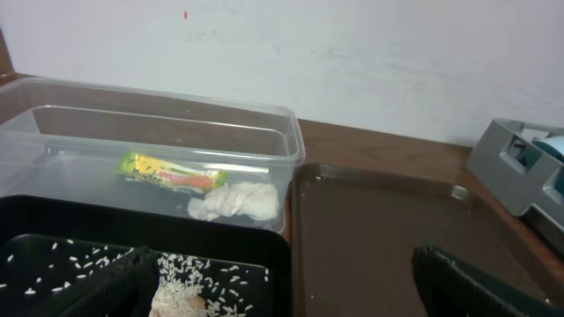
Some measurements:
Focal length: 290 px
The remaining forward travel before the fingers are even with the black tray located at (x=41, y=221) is 143 mm.
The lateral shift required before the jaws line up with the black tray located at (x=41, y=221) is 229 mm to the left.
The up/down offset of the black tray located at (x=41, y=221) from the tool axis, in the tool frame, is 98 mm down.
